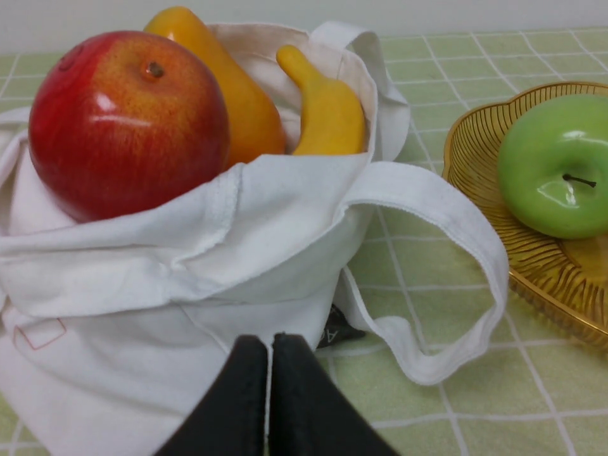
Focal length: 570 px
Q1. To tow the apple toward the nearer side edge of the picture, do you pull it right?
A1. no

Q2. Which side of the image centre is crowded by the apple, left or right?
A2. left

